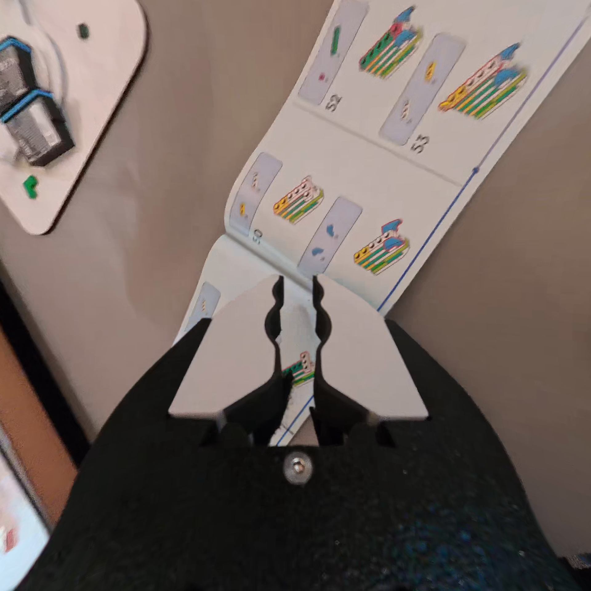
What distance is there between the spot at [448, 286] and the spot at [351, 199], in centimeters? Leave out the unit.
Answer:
7.8
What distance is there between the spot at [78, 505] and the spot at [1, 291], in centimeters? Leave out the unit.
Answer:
38.1
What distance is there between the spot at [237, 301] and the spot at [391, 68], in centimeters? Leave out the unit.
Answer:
15.7
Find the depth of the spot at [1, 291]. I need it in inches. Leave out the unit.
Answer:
11.2
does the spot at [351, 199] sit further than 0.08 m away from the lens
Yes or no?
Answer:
Yes
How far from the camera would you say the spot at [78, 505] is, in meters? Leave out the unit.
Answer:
0.047
